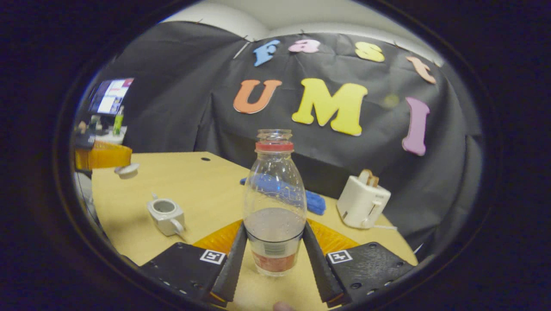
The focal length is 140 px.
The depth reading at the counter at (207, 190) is 42.9 cm.
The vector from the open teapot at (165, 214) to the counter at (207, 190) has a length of 27.3 cm.
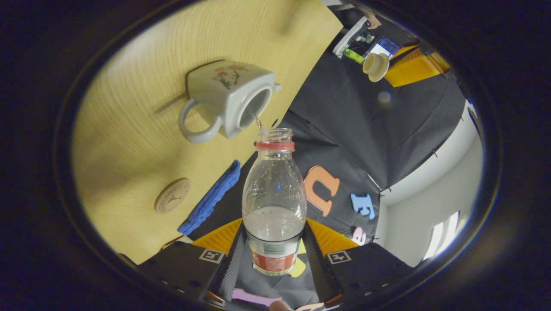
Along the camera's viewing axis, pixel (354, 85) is 75.8 cm out.
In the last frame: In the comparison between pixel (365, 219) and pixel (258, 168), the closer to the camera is pixel (258, 168).
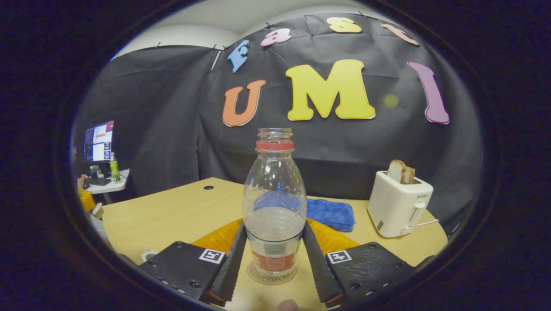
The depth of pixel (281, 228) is 9.8 cm.
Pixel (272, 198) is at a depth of 9.9 cm.
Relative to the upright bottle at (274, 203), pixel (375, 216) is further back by 20.5 cm.
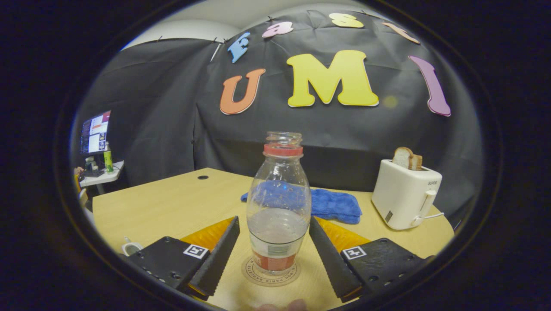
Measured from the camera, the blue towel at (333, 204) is 35.3 cm away.
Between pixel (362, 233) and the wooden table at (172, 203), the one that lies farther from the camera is the wooden table at (172, 203).
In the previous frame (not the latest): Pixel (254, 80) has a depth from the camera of 71.7 cm.
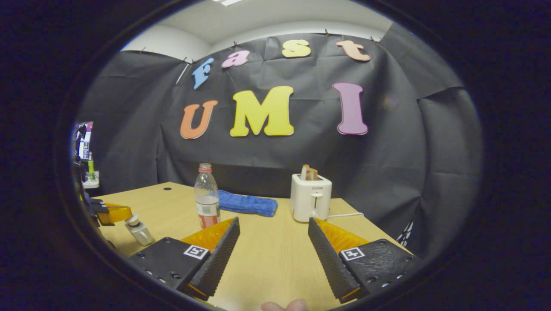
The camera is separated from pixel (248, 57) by 79.3 cm.
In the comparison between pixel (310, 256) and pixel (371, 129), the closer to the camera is pixel (310, 256).
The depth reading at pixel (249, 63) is 78.0 cm.
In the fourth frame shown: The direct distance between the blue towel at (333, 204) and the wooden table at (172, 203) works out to 51.4 cm.
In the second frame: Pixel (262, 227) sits 10.0 cm from the camera.
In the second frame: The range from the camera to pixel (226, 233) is 9.7 cm.
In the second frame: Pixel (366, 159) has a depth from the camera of 120.9 cm.
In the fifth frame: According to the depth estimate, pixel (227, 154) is 75.0 cm from the camera.
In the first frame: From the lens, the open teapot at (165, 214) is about 16.1 cm away.
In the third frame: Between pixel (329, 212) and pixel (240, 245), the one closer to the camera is pixel (240, 245).
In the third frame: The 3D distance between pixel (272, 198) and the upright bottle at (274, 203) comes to 0.5 cm.
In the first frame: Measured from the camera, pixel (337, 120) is 60.7 cm away.
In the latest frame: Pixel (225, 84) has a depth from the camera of 82.2 cm.
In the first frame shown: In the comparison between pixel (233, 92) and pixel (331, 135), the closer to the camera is pixel (331, 135).
